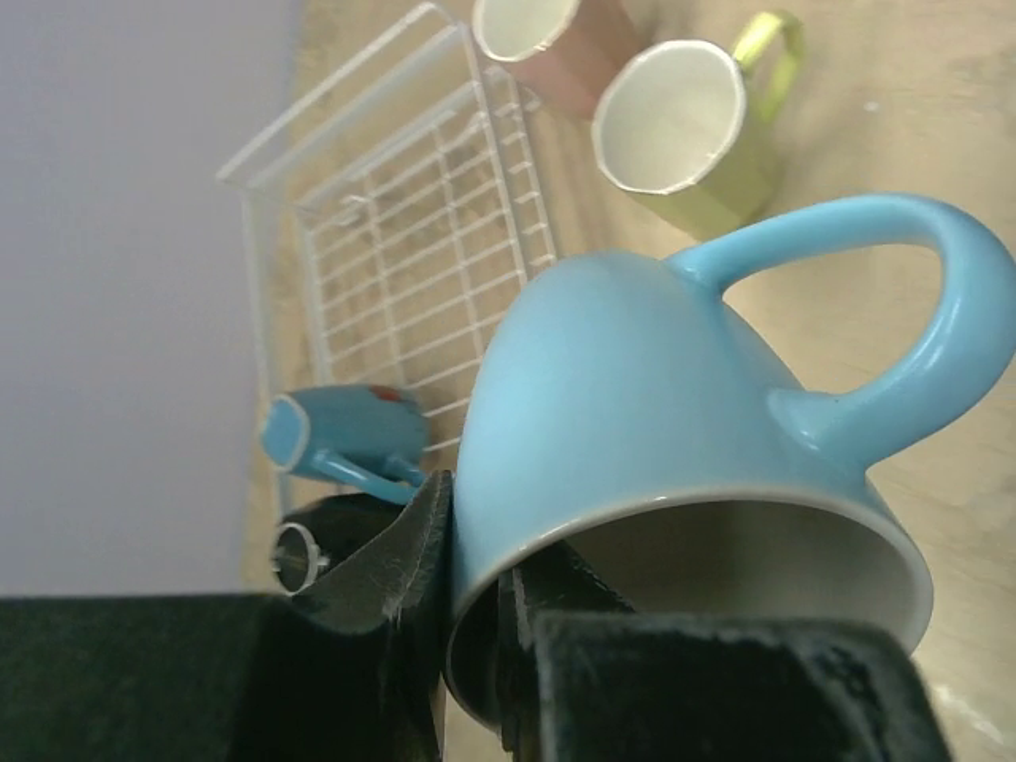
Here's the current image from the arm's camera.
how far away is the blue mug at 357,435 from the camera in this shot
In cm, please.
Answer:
It's 44 centimeters away.
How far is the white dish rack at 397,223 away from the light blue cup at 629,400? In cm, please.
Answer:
It comes to 53 centimeters.
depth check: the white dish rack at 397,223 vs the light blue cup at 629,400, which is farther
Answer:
Farther: the white dish rack
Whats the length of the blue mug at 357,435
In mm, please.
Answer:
Somewhere around 117 millimeters.
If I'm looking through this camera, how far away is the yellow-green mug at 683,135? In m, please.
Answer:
Roughly 0.38 meters from the viewpoint.
